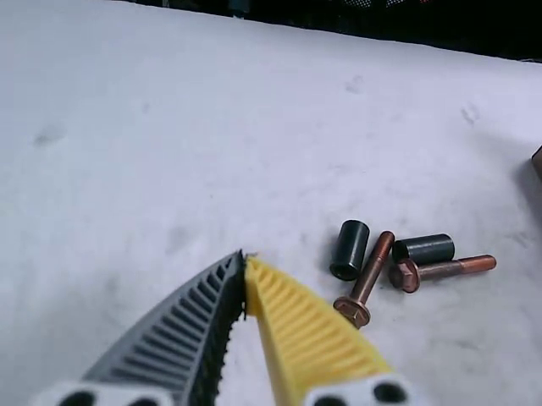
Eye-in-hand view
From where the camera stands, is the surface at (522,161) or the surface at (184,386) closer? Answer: The surface at (184,386)
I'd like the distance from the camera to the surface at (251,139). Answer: Approximately 29.2 centimetres
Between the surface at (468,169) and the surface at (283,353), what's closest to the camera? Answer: The surface at (283,353)
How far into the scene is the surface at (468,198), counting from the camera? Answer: Approximately 28.3 centimetres
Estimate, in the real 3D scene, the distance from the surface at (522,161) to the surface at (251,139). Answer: Approximately 22.7 centimetres
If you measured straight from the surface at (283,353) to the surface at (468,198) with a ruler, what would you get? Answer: Approximately 24.1 centimetres
